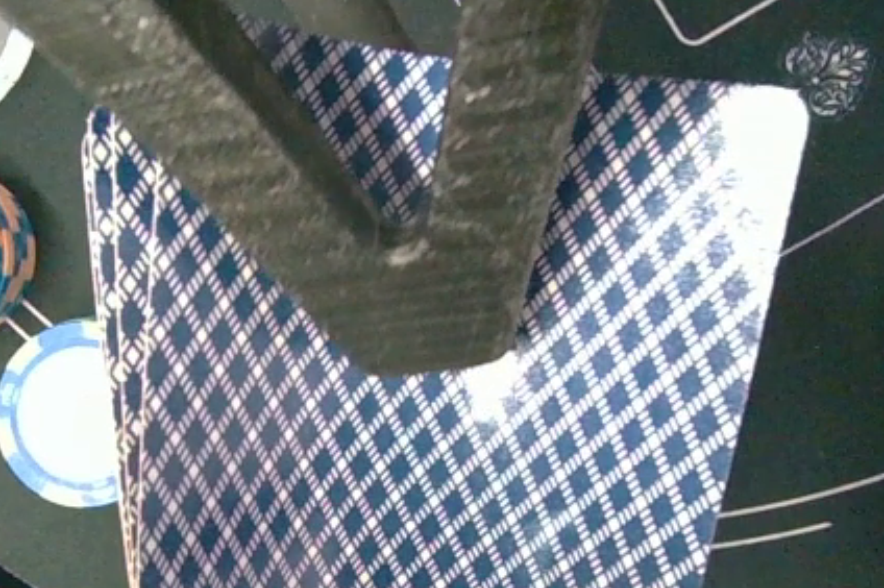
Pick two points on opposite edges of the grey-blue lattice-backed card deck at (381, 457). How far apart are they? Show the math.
True size ≈ 5.5 cm
Opposite edges: (124, 457), (730, 457)
Size in the image = 730 - 124 = 606 px
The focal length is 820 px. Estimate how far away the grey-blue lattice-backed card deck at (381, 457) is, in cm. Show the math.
Distance = focal length * true size / size in the image = 820 * 5.5 / 606 = 7.4 cm
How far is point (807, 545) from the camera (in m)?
0.178
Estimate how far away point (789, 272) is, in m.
0.179
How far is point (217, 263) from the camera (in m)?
0.072
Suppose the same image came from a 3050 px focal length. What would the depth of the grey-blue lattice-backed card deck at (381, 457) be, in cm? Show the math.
Distance = focal length * true size / size in the image = 3050 * 5.5 / 606 = 27.7 cm
